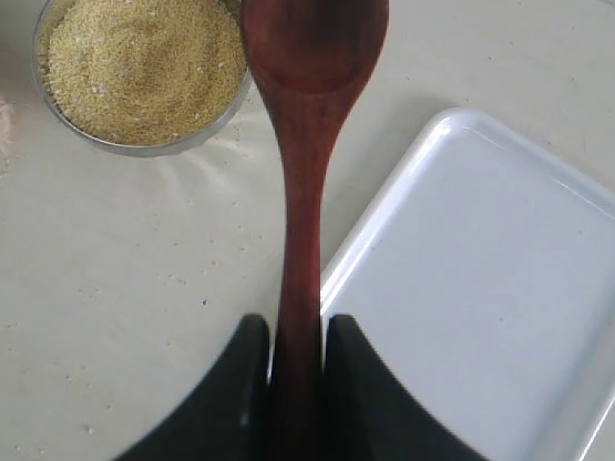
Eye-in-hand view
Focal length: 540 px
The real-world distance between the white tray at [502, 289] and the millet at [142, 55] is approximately 11 inches.
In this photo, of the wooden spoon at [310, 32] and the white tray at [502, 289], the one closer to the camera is the wooden spoon.
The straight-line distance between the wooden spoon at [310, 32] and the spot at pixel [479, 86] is 12 inches.
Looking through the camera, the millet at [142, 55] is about 14 inches away.
